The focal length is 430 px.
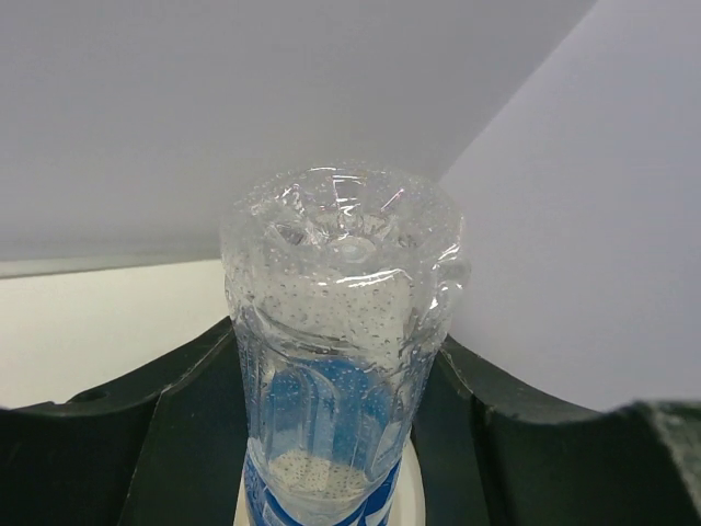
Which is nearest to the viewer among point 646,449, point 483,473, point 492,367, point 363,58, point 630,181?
point 646,449

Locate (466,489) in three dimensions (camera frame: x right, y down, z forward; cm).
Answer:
(2.0, 3.8, 7.4)

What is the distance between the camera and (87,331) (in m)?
0.495

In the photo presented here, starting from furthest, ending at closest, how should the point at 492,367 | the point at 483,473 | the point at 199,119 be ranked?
the point at 199,119 > the point at 492,367 > the point at 483,473

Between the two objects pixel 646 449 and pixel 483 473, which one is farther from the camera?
pixel 483 473

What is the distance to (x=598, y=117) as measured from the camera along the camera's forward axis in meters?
0.658

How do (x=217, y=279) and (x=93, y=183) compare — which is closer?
(x=93, y=183)

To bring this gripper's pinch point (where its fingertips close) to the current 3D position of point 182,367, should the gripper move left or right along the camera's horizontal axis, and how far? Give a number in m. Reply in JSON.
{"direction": "left", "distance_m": 0.030}

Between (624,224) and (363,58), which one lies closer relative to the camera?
(363,58)

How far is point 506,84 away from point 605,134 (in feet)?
0.564

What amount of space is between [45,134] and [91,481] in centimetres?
44.3

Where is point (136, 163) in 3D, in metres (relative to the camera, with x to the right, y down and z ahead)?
(-0.233, -0.115, 0.470)

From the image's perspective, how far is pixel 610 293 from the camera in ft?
2.190

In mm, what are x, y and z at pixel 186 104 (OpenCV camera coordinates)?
(-165, -167, 438)

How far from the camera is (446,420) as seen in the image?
0.289ft

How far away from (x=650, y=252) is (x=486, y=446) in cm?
70.5

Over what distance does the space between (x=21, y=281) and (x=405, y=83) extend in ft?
1.746

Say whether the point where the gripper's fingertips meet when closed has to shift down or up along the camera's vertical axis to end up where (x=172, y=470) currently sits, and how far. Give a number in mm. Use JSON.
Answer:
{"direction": "down", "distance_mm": 18}

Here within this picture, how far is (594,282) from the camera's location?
2.242ft

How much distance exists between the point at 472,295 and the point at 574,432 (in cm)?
83.2

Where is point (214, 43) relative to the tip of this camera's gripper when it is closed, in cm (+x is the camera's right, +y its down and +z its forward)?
(-12.0, -22.7, 24.9)

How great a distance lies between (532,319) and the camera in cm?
76.0

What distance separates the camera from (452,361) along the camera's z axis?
96 millimetres

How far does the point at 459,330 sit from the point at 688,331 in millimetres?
374

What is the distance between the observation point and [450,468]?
0.084 m

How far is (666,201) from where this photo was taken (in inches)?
23.79

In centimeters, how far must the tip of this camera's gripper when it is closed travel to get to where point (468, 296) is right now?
74.3
